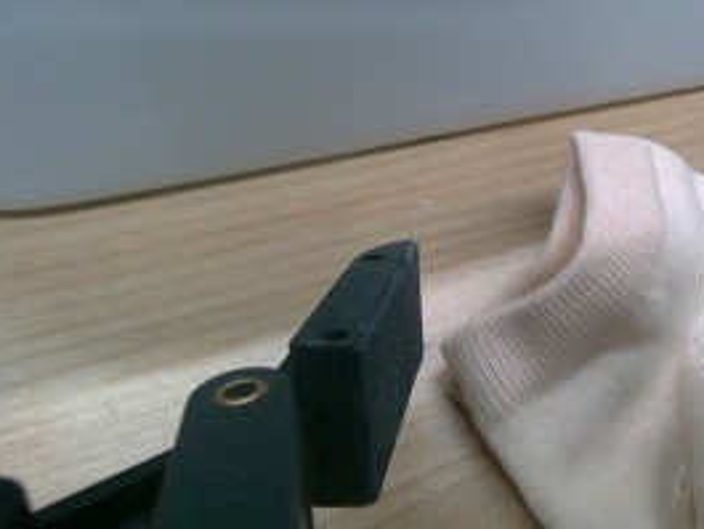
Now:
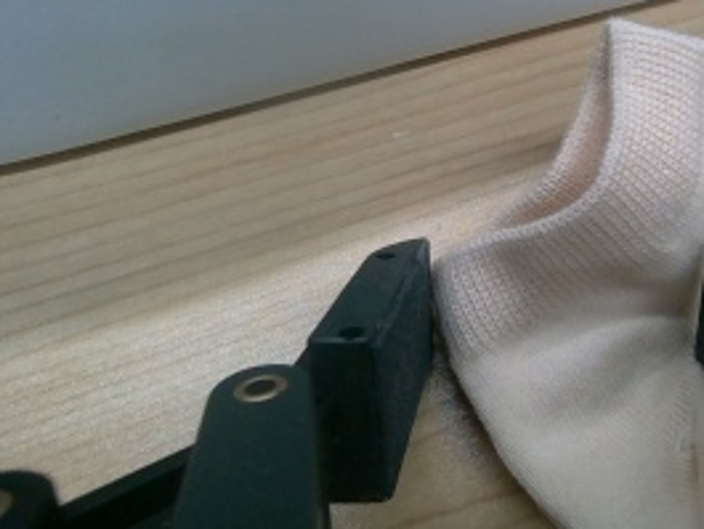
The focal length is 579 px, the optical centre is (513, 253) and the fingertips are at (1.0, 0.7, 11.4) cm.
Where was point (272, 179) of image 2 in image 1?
[309, 236]
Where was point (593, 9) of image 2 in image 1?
[595, 100]
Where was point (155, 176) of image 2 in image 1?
[198, 226]
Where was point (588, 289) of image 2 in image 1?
[590, 343]
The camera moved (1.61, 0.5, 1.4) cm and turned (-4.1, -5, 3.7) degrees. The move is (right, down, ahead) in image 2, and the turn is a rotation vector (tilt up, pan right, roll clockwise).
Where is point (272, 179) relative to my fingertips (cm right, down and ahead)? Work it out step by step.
In image 1: (309, 236)
Lens distortion: small
Without the rotation = (309, 236) rotated by (4.1, 5, -3.7) degrees = (362, 207)
Parallax in x = 362 − 272 = 90 px
Pixels from centre = 362 − 513 = -151 px
Depth = (focal length × move right − pixels from centre × move ahead) / parallax = (579 × 1.61 − (-151) × 1.4) / 90 = (932.19 − (-211.4)) / 90 = 1143.59 / 90 = 12.7 cm
Right of the camera = (x − centre x) × depth / focal length = (272 − 513) × 12.7 / 579 = -5.3 cm
Down from the camera = (y − centre y) × depth / focal length = (179 − 253) × 12.7 / 579 = -1.6 cm
From the fingertips = (right, down, depth) − fingertips = (-5.3, -1.6, 12.7) − (1.0, 0.7, 11.4) = (-6.3, -2.3, 1.3) cm
Between the fingers? no
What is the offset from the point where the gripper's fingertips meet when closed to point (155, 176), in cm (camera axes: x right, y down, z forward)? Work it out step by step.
In image 1: (198, 226)
Lens distortion: small
Without the rotation = (198, 226) rotated by (4.1, 5, -3.7) degrees = (257, 204)
Parallax in x = 257 − 155 = 102 px
Pixels from centre = 257 − 513 = -256 px
Depth = (focal length × move right − pixels from centre × move ahead) / parallax = (579 × 1.61 − (-256) × 1.4) / 102 = (932.19 − (-358.4)) / 102 = 1290.59 / 102 = 12.7 cm
Right of the camera = (x − centre x) × depth / focal length = (155 − 513) × 12.7 / 579 = -7.9 cm
Down from the camera = (y − centre y) × depth / focal length = (176 − 253) × 12.7 / 579 = -1.7 cm
From the fingertips = (right, down, depth) − fingertips = (-7.9, -1.7, 12.7) − (1.0, 0.7, 11.4) = (-8.9, -2.4, 1.3) cm
Between the fingers? no
